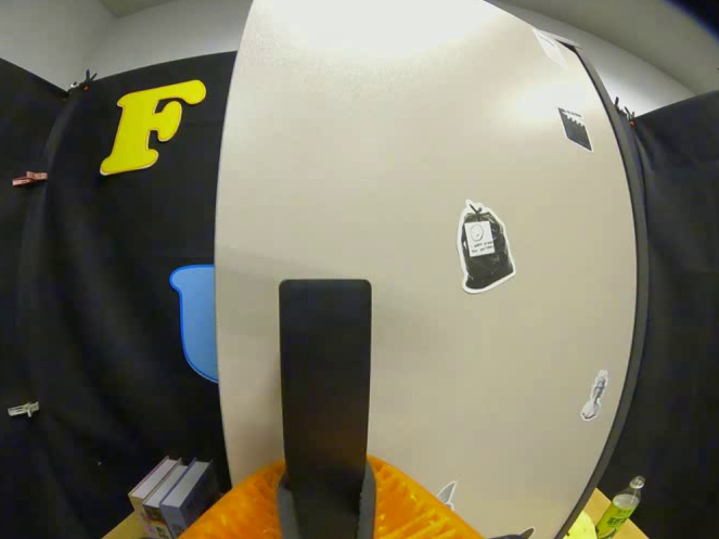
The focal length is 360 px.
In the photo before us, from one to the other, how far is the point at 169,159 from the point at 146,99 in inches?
10.76

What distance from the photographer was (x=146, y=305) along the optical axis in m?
0.695

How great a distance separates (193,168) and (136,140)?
8.42 inches

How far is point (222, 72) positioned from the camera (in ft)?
2.563

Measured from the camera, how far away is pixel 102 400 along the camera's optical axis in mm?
645

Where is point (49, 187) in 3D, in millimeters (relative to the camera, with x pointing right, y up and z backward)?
(-804, 294, -653)

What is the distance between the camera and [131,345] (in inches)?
26.60

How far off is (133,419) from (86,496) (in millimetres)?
375

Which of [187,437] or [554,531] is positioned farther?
[187,437]

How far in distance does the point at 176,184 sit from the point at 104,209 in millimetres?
201

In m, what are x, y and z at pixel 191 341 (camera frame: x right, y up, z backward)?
(-0.369, -0.173, -0.704)

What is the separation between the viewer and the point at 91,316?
660 millimetres

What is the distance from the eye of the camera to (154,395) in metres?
0.673

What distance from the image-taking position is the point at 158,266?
0.708 meters

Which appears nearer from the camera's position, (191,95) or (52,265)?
(52,265)

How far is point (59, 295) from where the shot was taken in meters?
0.642

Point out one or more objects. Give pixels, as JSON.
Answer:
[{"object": "white shoe cabinet door", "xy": [422, 235]}, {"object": "small green bottle", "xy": [620, 509]}, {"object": "flat black vertical handle", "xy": [326, 377]}]
